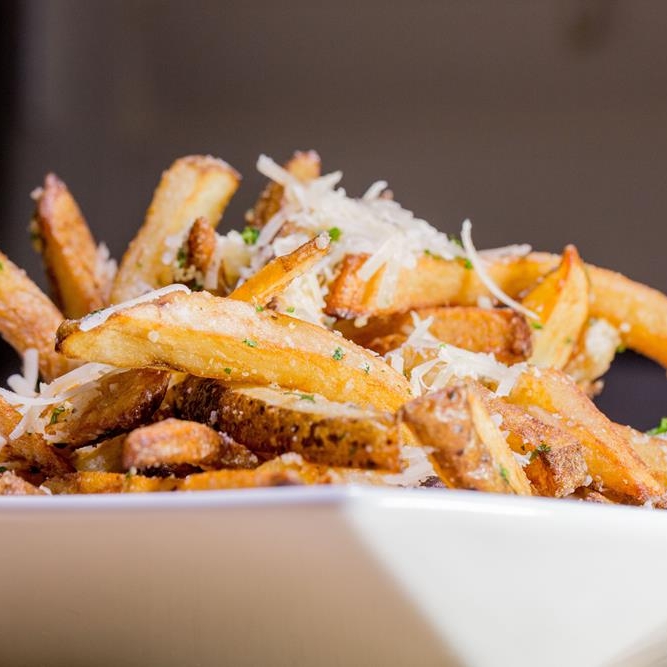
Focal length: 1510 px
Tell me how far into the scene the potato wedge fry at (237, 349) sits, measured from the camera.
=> Looks like 30.9 centimeters.
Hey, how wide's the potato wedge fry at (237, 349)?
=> The potato wedge fry at (237, 349): about 1.6 centimeters.
